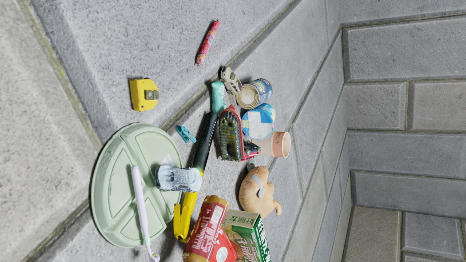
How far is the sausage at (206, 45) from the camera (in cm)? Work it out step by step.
Edge pixels: (217, 19), (197, 66)
Real span across the line of sight ~ 12.1 cm
Apparent span = sqrt((217 - 197)**2 + (66 - 19)**2) = 51 px
Focal length ~ 330 px
Distance = focal length * real span / apparent span = 330 * 12.1 / 51 = 78.3 cm
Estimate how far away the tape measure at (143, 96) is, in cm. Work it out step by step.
Edge pixels: (144, 78), (144, 111)
Real span across the line of sight ~ 5.9 cm
Apparent span = 111 - 78 = 33 px
Distance = focal length * real span / apparent span = 330 * 5.9 / 33 = 59.0 cm
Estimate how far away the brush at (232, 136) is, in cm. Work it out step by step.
Edge pixels: (231, 104), (238, 161)
Real span across the line of sight ~ 14.7 cm
Apparent span = sqrt((238 - 231)**2 + (161 - 104)**2) = 57 px
Distance = focal length * real span / apparent span = 330 * 14.7 / 57 = 85.1 cm
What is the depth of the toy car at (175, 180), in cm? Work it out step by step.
Edge pixels: (154, 177), (202, 180)
Real span across the line of sight ~ 9.0 cm
Apparent span = sqrt((202 - 154)**2 + (180 - 177)**2) = 48 px
Distance = focal length * real span / apparent span = 330 * 9.0 / 48 = 61.9 cm
